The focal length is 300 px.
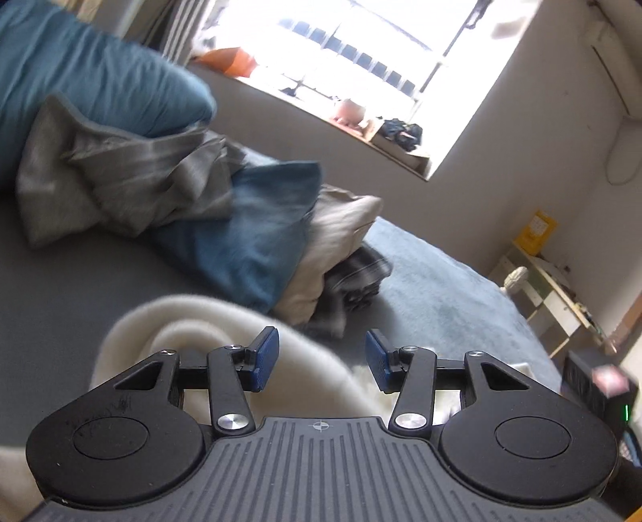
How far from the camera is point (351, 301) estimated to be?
0.424m

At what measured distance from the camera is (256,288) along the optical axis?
11.90 inches

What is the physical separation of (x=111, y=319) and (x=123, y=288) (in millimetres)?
42

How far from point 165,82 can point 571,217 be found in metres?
2.399

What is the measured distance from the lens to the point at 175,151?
0.348m

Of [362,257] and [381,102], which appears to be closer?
[362,257]

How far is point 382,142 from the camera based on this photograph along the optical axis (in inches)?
60.36

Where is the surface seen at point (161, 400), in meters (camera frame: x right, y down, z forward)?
(-0.042, 0.035, 0.064)

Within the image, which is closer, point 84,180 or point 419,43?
point 84,180

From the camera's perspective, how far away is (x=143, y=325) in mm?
194

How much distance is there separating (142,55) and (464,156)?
1557mm

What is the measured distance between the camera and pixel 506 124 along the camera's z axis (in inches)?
52.71

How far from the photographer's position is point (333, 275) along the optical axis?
0.372 m

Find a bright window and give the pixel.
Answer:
(361, 60)

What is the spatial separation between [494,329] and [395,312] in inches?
15.30

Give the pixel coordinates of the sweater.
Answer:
(193, 317)

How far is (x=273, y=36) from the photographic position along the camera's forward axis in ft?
5.414

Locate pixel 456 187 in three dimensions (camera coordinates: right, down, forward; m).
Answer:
(0.754, -0.431, 1.547)

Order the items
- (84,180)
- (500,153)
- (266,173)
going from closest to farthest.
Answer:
(84,180)
(266,173)
(500,153)

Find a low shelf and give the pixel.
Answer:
(542, 281)
